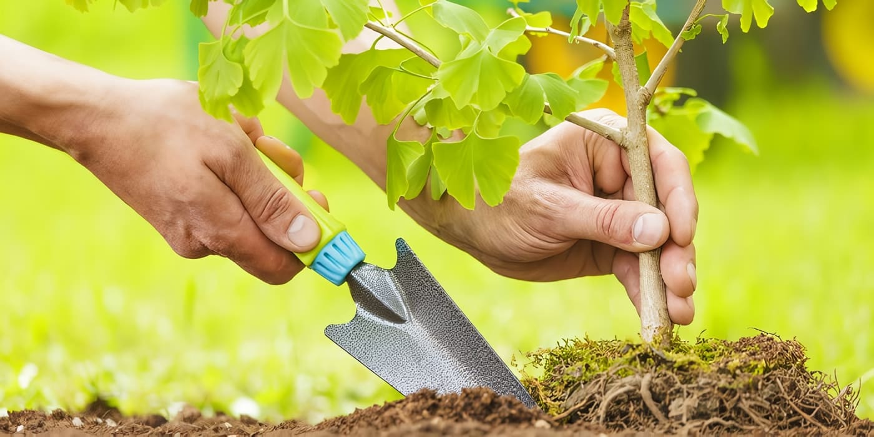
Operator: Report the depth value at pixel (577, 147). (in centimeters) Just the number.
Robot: 86.2
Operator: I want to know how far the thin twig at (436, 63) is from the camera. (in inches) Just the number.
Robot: 29.2
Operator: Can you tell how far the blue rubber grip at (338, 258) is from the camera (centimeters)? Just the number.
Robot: 81.0
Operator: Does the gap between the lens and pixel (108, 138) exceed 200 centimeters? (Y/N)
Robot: N
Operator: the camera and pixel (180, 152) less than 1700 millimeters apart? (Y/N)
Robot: Y
